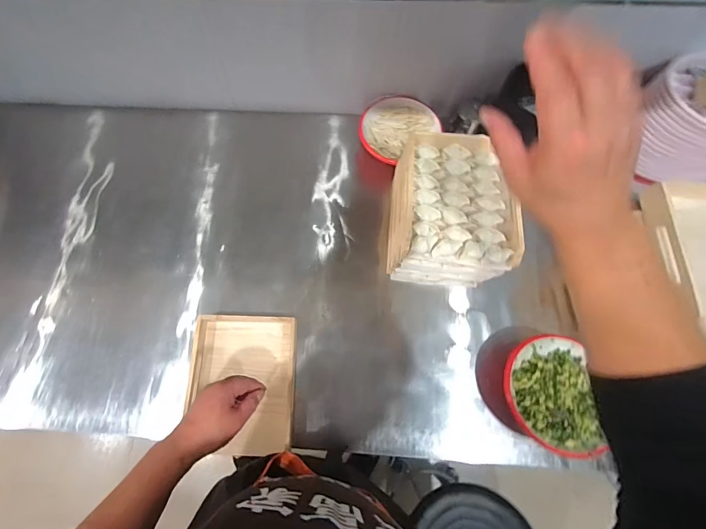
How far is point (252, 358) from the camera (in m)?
0.674
